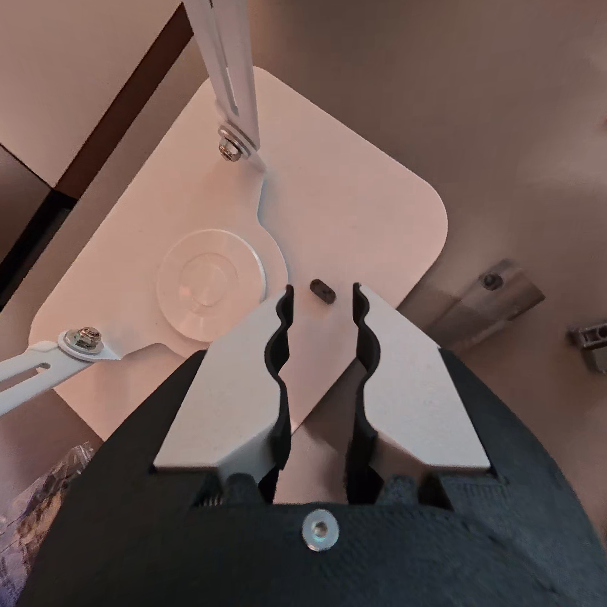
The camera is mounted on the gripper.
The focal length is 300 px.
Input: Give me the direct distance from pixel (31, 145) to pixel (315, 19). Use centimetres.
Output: 19.7
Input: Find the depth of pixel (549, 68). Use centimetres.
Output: 15.2
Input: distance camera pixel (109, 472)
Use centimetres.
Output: 6.2
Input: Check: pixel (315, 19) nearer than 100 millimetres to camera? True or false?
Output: false
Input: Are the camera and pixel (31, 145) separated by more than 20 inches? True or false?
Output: false
